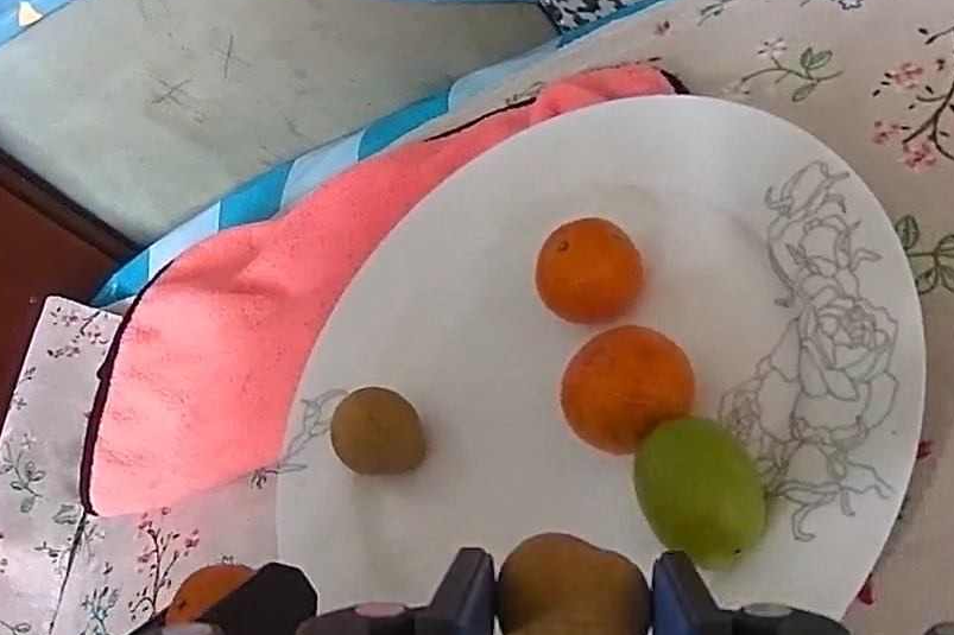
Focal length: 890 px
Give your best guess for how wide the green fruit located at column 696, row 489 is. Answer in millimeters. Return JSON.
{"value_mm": 28}

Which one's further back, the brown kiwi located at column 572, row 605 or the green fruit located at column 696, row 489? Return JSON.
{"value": "green fruit"}

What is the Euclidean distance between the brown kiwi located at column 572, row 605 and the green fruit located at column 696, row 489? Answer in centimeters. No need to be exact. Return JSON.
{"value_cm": 7}

